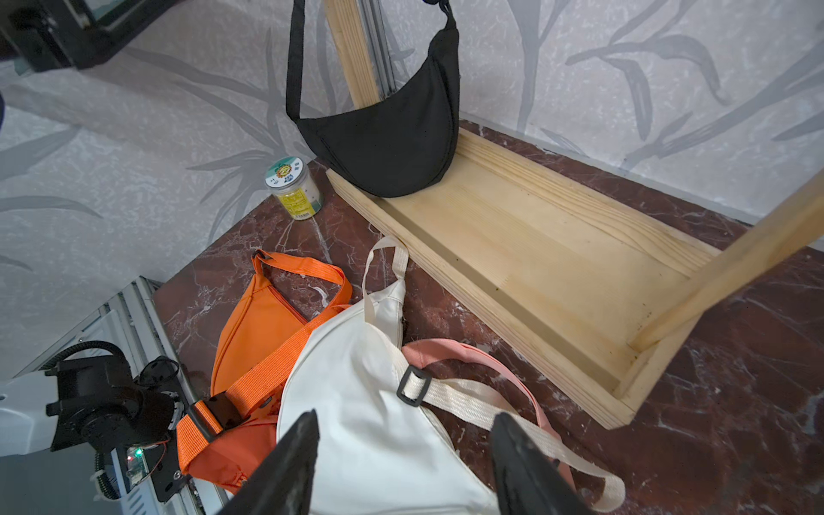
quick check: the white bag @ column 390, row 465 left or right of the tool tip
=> I'm going with left.
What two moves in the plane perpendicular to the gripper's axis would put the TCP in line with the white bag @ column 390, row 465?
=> Shift 1.2 cm left and 19.0 cm down.
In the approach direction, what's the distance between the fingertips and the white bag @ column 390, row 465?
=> About 9.7 cm.
